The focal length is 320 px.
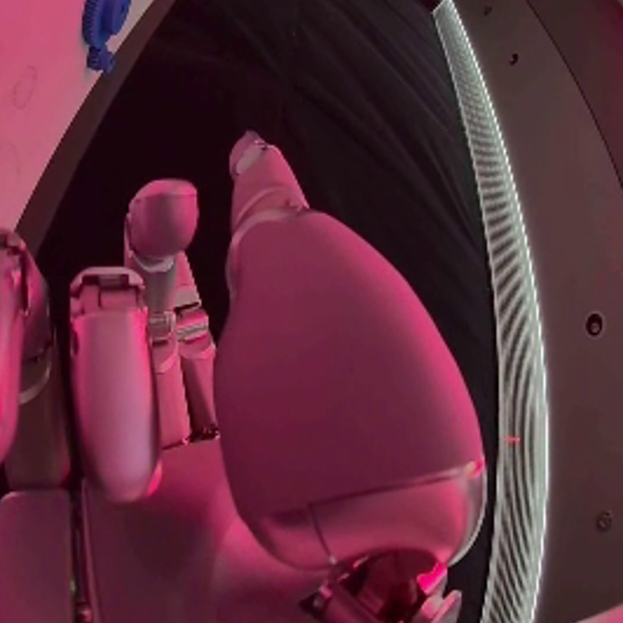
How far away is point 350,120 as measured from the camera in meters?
1.050

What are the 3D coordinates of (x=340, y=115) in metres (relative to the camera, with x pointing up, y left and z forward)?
(0.541, -0.120, 1.021)

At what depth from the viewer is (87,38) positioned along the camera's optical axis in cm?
16.1

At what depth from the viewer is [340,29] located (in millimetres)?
1158

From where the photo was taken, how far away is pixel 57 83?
151 millimetres

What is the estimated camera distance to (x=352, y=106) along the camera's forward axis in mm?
1075

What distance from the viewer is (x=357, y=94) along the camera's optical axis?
43.82 inches

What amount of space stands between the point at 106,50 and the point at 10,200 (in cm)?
13.7

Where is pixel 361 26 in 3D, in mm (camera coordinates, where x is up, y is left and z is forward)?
(1084, -299, 1281)

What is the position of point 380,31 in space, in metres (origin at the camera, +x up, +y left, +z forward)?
(1.156, -0.425, 1.399)

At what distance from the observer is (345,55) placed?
112.8 cm

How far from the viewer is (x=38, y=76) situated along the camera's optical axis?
4.79 inches

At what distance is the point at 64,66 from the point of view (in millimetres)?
151
